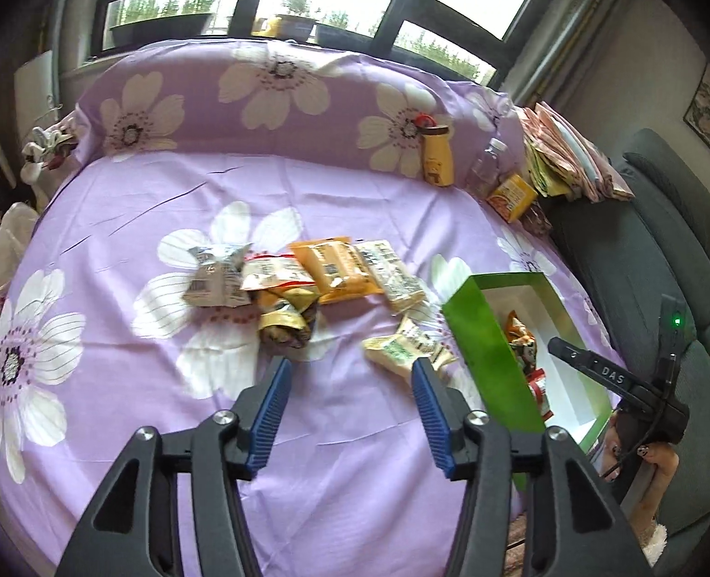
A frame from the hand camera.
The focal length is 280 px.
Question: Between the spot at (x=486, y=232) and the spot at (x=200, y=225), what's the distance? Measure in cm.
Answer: Roughly 52.8 centimetres in a straight line.

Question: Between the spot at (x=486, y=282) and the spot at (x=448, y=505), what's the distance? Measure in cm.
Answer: Roughly 28.1 centimetres in a straight line.

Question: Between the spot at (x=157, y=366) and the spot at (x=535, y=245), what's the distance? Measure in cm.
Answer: Roughly 82.4 centimetres in a straight line.

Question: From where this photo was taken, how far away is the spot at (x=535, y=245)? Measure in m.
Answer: The camera is 0.644 metres from the spot at (x=535, y=245).

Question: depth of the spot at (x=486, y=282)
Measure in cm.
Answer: 35.3 centimetres, roughly.

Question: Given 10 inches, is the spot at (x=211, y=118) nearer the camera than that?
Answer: no

